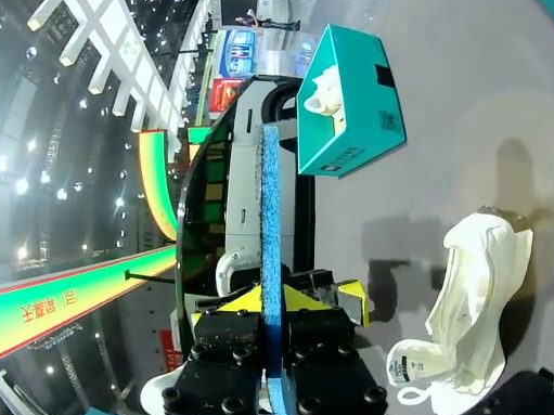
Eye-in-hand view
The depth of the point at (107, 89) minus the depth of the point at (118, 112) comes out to -2.1 ft.
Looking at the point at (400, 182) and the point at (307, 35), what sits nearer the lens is the point at (400, 182).
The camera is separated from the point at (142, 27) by 13.9 ft.
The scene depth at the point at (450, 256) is 0.6 ft.
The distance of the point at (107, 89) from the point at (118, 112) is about 2.5 ft.
